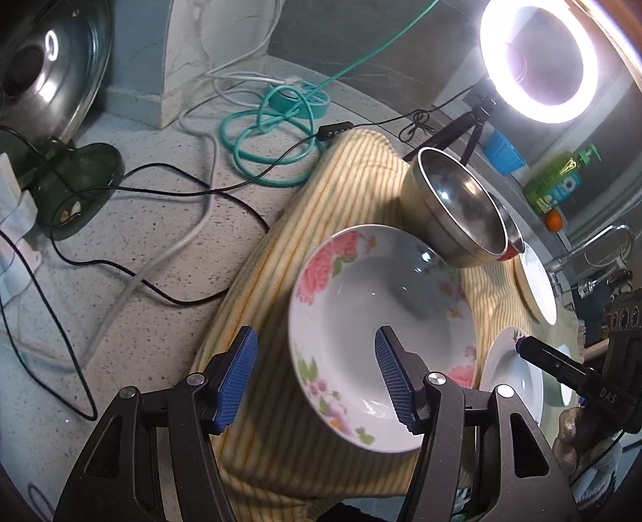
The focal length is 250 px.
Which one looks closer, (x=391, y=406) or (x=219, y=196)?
(x=391, y=406)

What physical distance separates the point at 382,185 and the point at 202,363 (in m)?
0.269

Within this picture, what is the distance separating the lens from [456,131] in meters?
0.332

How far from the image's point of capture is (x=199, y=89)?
0.270 meters

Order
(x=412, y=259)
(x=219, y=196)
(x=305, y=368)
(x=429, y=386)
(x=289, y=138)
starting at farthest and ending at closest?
(x=289, y=138) → (x=219, y=196) → (x=412, y=259) → (x=305, y=368) → (x=429, y=386)

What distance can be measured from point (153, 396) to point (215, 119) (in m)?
0.356

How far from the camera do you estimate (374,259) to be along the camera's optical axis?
0.207 m

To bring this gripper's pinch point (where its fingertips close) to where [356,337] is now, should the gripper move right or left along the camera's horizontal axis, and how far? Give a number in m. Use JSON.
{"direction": "right", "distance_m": 0.031}

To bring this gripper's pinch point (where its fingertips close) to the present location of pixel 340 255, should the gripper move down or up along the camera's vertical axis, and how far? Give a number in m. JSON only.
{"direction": "up", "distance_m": 0.044}

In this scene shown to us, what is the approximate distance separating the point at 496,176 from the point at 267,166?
0.513m

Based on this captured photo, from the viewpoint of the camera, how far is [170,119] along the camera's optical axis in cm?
25.5

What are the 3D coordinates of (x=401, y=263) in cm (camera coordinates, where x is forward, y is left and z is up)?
(21.5, -7.6, 0.3)

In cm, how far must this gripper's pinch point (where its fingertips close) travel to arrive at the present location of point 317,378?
3.4

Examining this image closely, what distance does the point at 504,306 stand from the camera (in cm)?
28.5

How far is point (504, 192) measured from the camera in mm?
454

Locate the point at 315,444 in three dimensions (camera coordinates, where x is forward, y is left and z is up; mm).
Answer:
(142, 1, -125)

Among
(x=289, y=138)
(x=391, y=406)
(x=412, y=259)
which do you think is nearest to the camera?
(x=391, y=406)

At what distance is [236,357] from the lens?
90mm

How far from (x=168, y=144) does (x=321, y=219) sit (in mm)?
222

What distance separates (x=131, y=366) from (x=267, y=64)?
0.570 meters

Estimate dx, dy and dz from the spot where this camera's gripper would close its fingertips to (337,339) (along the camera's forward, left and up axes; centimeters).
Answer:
(4.8, -1.5, -1.9)

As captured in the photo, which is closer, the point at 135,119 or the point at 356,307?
the point at 356,307

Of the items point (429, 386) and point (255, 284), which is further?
point (255, 284)

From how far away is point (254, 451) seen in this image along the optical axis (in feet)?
0.414

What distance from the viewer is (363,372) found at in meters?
0.176

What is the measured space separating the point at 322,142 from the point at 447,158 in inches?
6.93

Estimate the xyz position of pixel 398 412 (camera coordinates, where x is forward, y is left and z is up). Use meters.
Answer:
(0.076, -0.030, -0.054)
